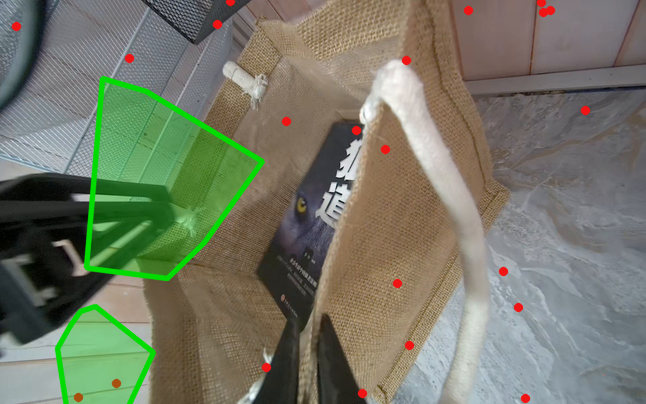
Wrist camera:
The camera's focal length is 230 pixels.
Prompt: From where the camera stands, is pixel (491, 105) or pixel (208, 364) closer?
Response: Pixel (208, 364).

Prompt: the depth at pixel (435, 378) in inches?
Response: ~8.9 inches.

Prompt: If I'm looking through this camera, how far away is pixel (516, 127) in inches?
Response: ~9.8 inches.

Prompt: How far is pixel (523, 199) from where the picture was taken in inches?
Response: ~8.9 inches.

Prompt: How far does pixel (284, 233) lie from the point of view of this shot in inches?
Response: ~10.5 inches.

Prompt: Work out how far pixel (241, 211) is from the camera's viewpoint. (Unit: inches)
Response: ~9.7 inches.

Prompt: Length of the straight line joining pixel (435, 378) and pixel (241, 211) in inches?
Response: ~10.0 inches.

